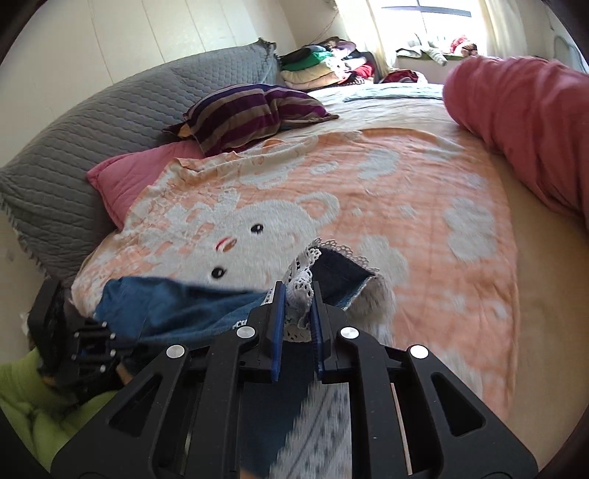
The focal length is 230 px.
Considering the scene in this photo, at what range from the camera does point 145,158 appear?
72.8 centimetres

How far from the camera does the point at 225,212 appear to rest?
1.738 feet

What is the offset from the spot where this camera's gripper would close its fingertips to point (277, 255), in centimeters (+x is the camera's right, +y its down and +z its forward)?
(-2.8, -0.3, 23.8)

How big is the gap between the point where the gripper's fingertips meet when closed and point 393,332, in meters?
0.155

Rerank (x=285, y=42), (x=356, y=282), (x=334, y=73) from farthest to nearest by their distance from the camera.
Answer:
(x=285, y=42)
(x=334, y=73)
(x=356, y=282)

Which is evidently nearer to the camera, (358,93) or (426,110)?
(426,110)

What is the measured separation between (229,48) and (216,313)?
186.0cm

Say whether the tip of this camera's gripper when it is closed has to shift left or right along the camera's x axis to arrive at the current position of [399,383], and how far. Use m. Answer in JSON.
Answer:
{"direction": "right", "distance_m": 0.037}

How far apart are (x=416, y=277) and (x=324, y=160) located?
407mm

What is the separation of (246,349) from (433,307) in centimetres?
23.3

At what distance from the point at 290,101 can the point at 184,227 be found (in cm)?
65.8

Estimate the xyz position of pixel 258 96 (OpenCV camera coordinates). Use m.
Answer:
(-0.146, -0.561, 0.788)

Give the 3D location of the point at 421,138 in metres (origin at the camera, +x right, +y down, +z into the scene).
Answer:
(0.353, -0.268, 0.517)

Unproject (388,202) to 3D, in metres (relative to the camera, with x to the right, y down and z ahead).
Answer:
(0.170, -0.058, 0.383)

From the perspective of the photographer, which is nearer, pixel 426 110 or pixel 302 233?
pixel 302 233

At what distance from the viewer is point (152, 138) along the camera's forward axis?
0.842 meters

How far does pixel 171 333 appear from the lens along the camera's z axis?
0.258 m

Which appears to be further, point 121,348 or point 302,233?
point 302,233

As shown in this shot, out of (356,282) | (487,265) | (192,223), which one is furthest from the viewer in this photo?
(192,223)

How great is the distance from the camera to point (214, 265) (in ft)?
1.278

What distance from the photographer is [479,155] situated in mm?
392

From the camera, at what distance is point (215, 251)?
0.420 meters

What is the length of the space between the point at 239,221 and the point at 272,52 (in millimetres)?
1821

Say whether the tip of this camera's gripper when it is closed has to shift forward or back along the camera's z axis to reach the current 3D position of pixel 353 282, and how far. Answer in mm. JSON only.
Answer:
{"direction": "forward", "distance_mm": 28}

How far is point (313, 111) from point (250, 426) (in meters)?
0.981

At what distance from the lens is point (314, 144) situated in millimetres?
624

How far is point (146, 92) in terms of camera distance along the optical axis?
0.772m
